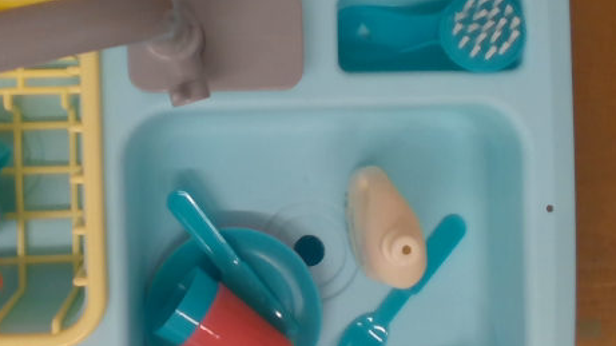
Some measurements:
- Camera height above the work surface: 502 millimeters
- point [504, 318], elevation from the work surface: 72 millimeters
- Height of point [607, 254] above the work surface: 0 millimeters
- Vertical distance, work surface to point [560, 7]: 98 millimeters
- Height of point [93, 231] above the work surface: 109 millimeters
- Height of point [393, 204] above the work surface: 114 millimeters
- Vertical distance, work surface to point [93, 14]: 268 millimeters
